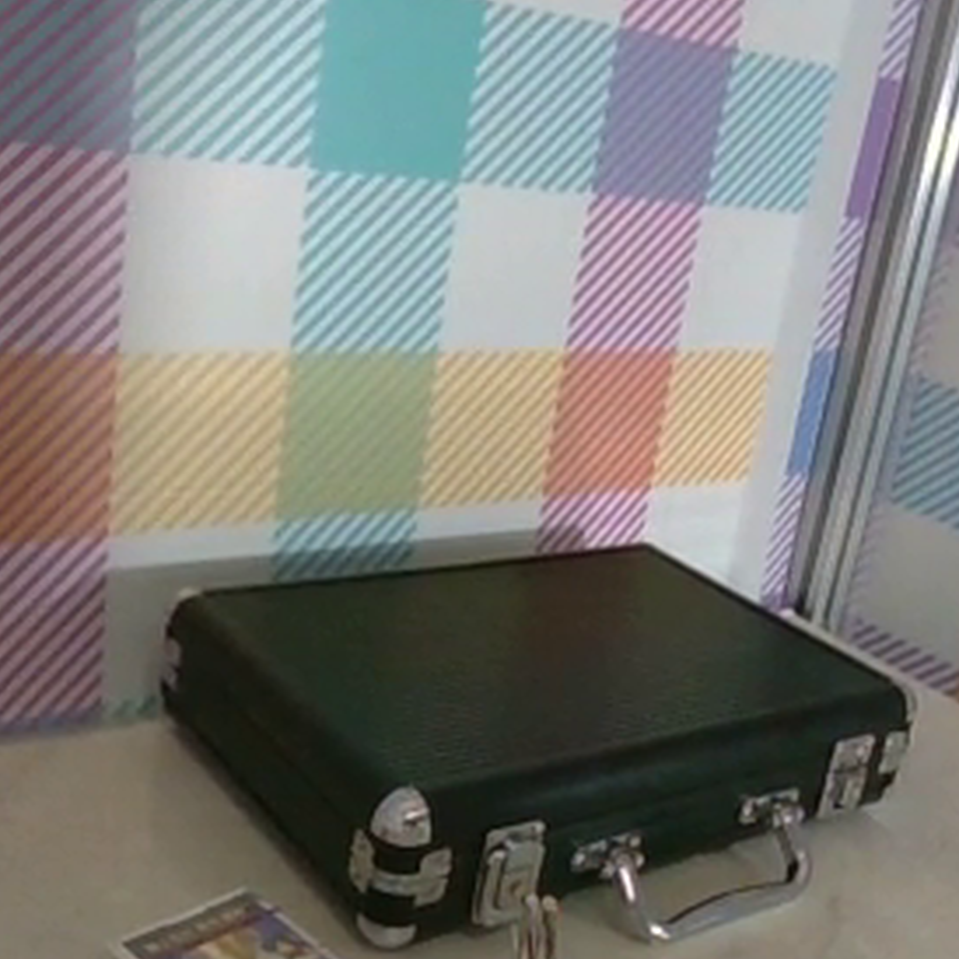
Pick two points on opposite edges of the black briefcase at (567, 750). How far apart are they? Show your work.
Actual size ≈ 30.7 cm
Endpoints: (242, 784), (907, 716)
Apparent size = √((907 - 242)² + (784 - 716)²) = 668 px
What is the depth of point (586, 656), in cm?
62.7
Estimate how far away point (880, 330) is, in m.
0.908
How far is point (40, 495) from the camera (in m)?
0.616
